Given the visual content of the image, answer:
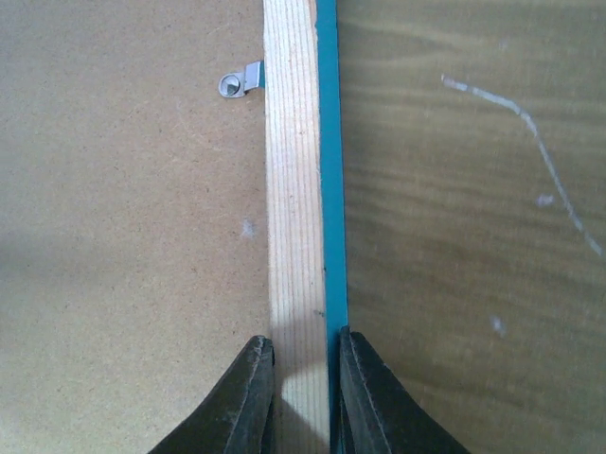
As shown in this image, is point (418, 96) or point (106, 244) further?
point (106, 244)

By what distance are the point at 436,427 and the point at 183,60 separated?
128 millimetres

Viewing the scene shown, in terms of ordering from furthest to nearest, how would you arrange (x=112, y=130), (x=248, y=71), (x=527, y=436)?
(x=112, y=130) > (x=248, y=71) > (x=527, y=436)

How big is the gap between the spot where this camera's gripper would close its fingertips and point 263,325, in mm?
17

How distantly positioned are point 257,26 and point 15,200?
122 millimetres

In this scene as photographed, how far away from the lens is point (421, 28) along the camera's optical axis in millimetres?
101

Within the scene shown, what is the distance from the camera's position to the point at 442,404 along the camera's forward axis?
0.300 ft

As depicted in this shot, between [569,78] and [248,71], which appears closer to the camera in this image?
[569,78]

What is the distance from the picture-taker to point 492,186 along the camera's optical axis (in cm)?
9.2

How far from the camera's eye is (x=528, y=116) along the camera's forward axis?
90 mm

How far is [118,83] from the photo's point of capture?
0.135 meters

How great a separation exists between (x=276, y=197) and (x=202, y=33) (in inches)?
2.86

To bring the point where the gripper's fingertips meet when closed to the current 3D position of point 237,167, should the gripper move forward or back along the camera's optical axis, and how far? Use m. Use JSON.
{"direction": "forward", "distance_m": 0.020}

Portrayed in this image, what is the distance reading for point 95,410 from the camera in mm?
126

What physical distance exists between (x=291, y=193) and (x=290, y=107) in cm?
2.1

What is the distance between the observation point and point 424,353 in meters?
0.094

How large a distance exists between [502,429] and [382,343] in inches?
1.31

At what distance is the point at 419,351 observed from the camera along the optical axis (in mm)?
94

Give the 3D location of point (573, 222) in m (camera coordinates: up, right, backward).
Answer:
(0.001, 0.062, -0.085)

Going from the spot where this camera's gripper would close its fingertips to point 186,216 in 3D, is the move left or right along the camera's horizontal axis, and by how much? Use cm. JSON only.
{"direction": "left", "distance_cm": 3.9}

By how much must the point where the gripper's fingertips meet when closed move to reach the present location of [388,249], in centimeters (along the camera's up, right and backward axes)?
(2.7, 2.2, -0.4)

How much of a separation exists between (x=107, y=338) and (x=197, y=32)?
109mm

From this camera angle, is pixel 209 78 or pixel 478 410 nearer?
pixel 478 410

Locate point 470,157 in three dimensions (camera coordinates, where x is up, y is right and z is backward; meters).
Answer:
(0.018, 0.042, -0.094)

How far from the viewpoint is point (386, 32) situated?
10.4cm

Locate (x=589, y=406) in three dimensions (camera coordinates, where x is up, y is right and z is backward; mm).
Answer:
(-39, 63, -81)

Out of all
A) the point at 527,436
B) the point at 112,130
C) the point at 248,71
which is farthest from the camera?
the point at 112,130
